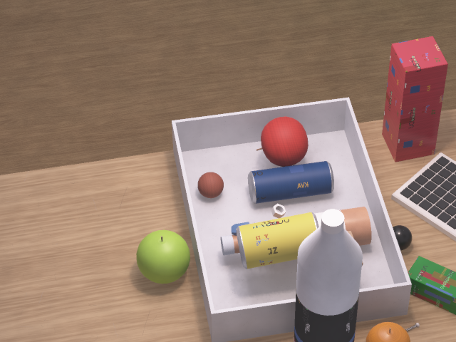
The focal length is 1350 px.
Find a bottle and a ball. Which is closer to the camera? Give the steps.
Bottle: pixel (328, 283), depth ≈ 180.7 cm
Ball: pixel (402, 236), depth ≈ 210.7 cm
Compare the depths: 180.7 < 210.7
Closer to the camera: bottle
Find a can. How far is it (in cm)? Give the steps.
Position in the image: (291, 182)
Opposite edges: (249, 188), (333, 176)
Size in the image = √((333 - 249)² + (188 - 176)²) = 85 px
Physical size ≈ 13.7 cm
Distance from the camera = focal length × physical size / size in the image = 1350 × 13.7 / 85 = 217.6 cm
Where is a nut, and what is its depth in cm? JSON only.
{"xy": [278, 208], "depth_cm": 212.6}
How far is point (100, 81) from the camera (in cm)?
339.6
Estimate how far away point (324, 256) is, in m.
1.792
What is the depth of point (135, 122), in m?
3.297
